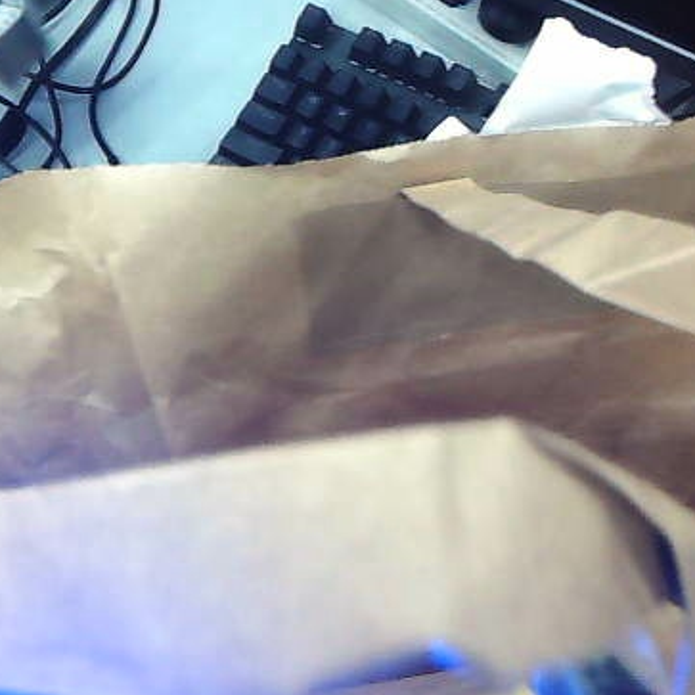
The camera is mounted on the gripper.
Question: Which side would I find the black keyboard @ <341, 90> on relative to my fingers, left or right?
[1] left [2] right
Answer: 2

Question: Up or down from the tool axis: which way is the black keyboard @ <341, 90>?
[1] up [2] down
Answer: 2

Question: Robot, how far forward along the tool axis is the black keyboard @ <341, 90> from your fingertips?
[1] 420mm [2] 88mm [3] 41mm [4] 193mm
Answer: 1

